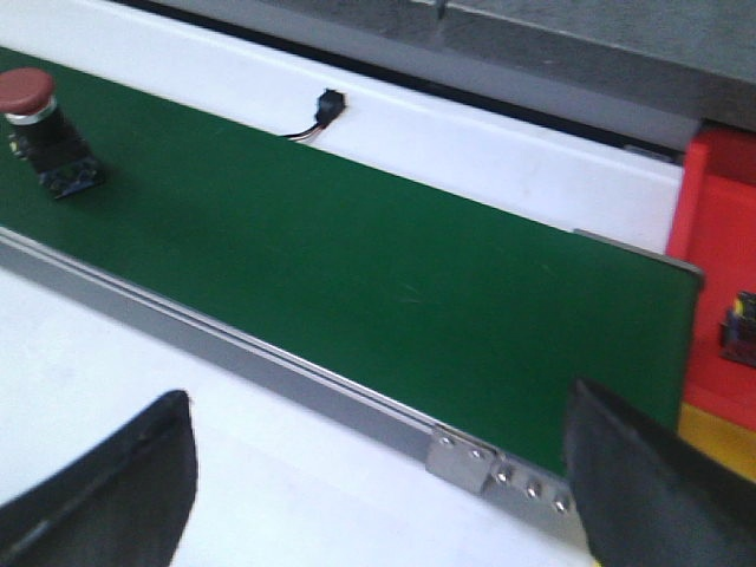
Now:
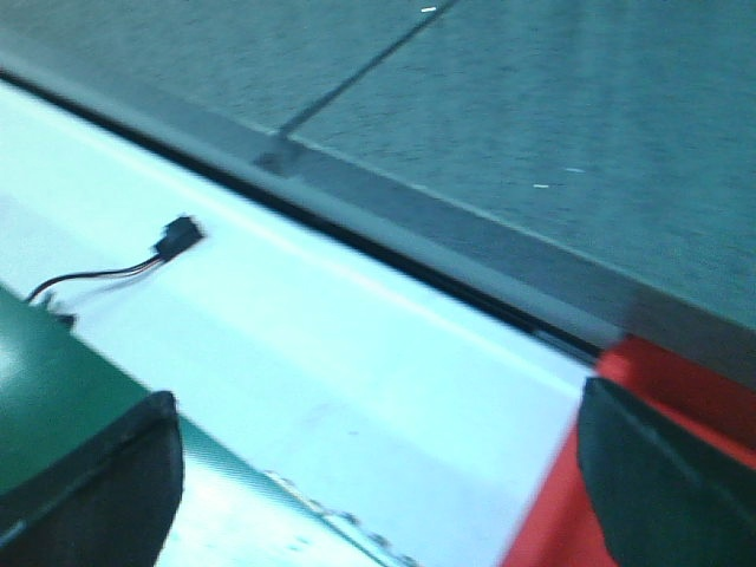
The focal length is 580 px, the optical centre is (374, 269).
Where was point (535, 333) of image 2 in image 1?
[624, 147]
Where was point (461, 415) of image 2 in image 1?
[594, 202]
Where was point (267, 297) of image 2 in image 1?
[419, 144]
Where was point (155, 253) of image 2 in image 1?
[315, 121]
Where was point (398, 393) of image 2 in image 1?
[545, 194]
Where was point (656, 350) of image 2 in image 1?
[727, 135]
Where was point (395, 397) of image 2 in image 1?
[544, 197]
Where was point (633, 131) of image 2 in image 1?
out of view
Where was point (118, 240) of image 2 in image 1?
[278, 115]
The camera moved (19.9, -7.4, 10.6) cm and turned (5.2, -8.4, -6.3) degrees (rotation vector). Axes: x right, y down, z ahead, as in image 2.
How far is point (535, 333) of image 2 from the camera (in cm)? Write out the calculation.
Same point in image 1: (624, 147)
Lens distortion: small
Corrected for the turn = (624, 147) rotated by (-5.2, 8.4, 6.3) degrees = (738, 228)
Shift in x = 738 - 535 = 203 px
Pixels from centre = 738 - 374 = 364 px
Depth = (focal length * move right - pixels from centre * move ahead) / shift = (580 * 19.9 - 364 * 10.6) / 203 = (11542 - 3858.4) / 203 = 7683.6 / 203 = 37.9 cm
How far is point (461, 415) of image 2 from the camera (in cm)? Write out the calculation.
Same point in image 1: (594, 202)
Lens distortion: small
Corrected for the turn = (594, 202) rotated by (-5.2, 8.4, 6.3) degrees = (700, 283)
Shift in x = 700 - 461 = 239 px
Pixels from centre = 700 - 374 = 326 px
Depth = (focal length * move right - pixels from centre * move ahead) / shift = (580 * 19.9 - 326 * 10.6) / 239 = (11542 - 3455.6) / 239 = 8086.4 / 239 = 33.8 cm
